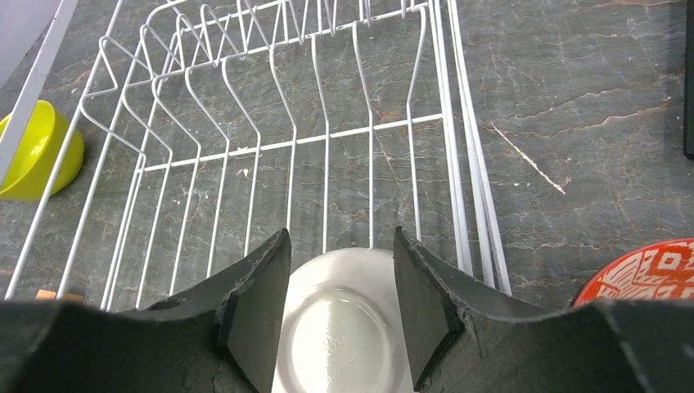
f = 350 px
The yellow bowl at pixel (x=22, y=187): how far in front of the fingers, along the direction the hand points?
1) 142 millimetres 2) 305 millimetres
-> 1)
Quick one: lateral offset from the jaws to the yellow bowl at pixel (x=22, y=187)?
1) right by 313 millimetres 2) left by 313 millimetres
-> 2)
